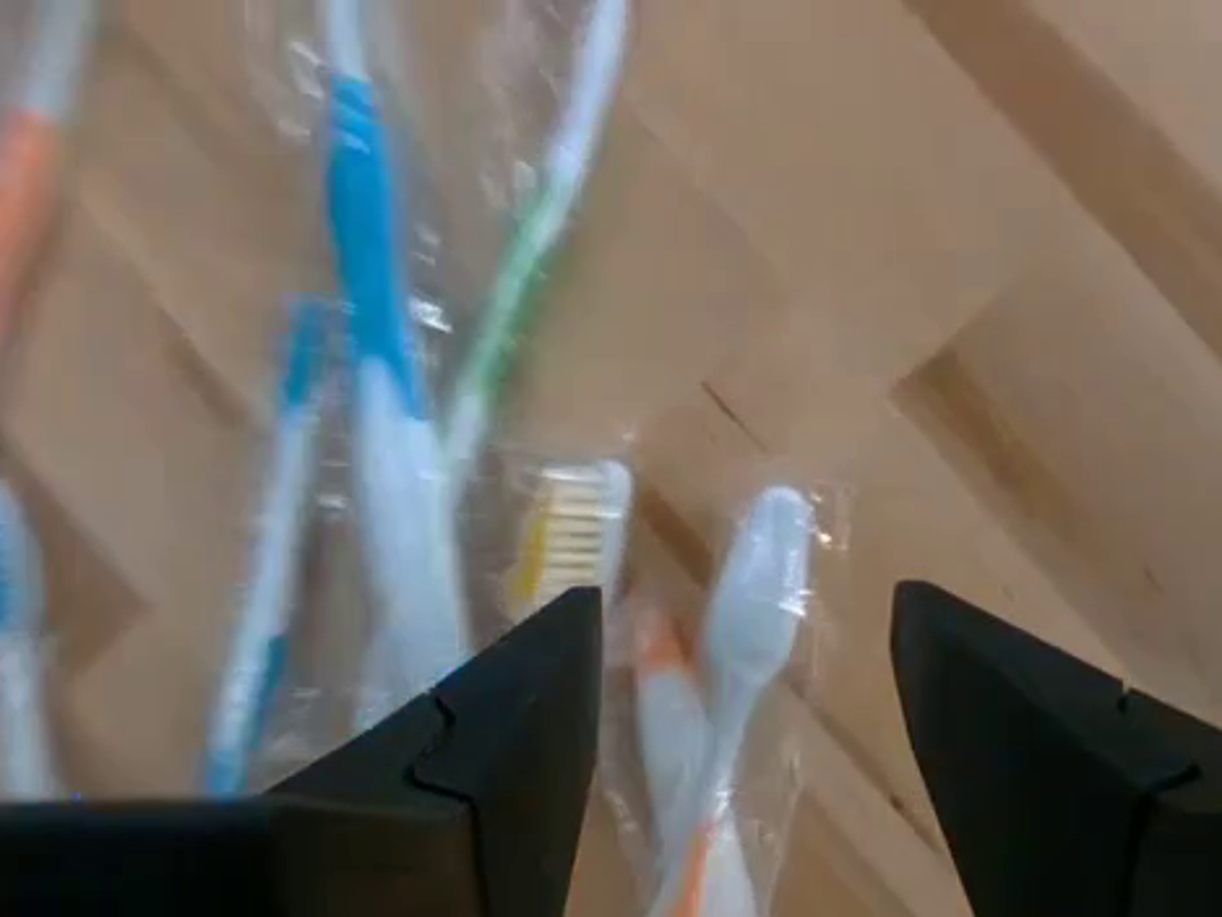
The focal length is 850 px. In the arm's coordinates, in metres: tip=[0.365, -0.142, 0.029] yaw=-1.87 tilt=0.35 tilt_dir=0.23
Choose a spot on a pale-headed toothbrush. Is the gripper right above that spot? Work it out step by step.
Pale-headed toothbrush: at (749, 597)
Spot straight below the gripper: (779, 567)
Error right in the picture ≈ -0.005 m
Error up in the picture ≈ -0.005 m
Picture right, in the arm's axes = (cos(yaw), sin(yaw)) = (cos(-1.87), sin(-1.87)) = (-0.295, -0.956)
Picture up, in the arm's axes = (-sin(yaw), cos(yaw)) = (0.956, -0.295)
Move = error right × picture right + error up × picture up = -0.005 × (-0.295, -0.956) + (-0.005) × (0.956, -0.295) = (-0.003, 0.006) m
New position = tip + move = (0.365, -0.142) + (-0.003, 0.006) = (0.362, -0.136) m
Distance to move = √((-0.003)² + 0.006²) = 0.007 m
Lined up (within 0.02 m)? 0.007 < 0.02, so yes
